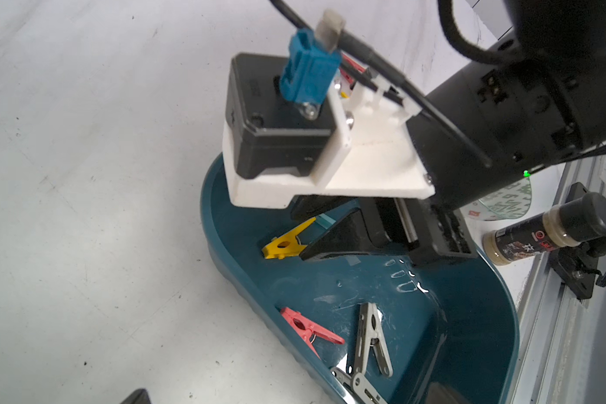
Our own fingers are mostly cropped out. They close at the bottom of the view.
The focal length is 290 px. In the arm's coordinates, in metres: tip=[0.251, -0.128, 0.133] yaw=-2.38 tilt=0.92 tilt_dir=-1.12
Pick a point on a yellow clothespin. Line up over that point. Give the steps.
Yellow clothespin: pixel (285, 244)
Spot straight below the gripper: (215, 378)
Offset right in the picture ≈ 0.047 m
Offset up in the picture ≈ 0.091 m
Picture right, in the arm's axes = (cos(yaw), sin(yaw)) = (cos(-2.38), sin(-2.38)) = (-0.724, -0.690)
Picture up, in the arm's axes = (-sin(yaw), cos(yaw)) = (0.690, -0.724)
Move = offset right × picture right + offset up × picture up = 0.047 × (-0.724, -0.690) + 0.091 × (0.690, -0.724) = (0.029, -0.098) m
Target = tip + move = (0.251, -0.128) + (0.029, -0.098) = (0.280, -0.226) m
Length of the move = √(0.029² + (-0.098)²) = 0.102 m
Already lined up (within 0.02 m)? 0.102 ≥ 0.02, so no
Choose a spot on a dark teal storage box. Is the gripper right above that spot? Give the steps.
Dark teal storage box: pixel (487, 378)
Spot straight below the gripper: (215, 378)
Offset right in the picture ≈ 0.190 m
Offset up in the picture ≈ -0.002 m
Picture right, in the arm's axes = (cos(yaw), sin(yaw)) = (cos(-2.38), sin(-2.38)) = (-0.724, -0.690)
Picture up, in the arm's axes = (-sin(yaw), cos(yaw)) = (0.690, -0.724)
Move = offset right × picture right + offset up × picture up = 0.190 × (-0.724, -0.690) + (-0.002) × (0.690, -0.724) = (-0.139, -0.130) m
Target = tip + move = (0.251, -0.128) + (-0.139, -0.130) = (0.112, -0.258) m
Length of the move = √((-0.139)² + (-0.130)²) = 0.190 m
Lined up (within 0.02 m)? 0.190 ≥ 0.02, so no
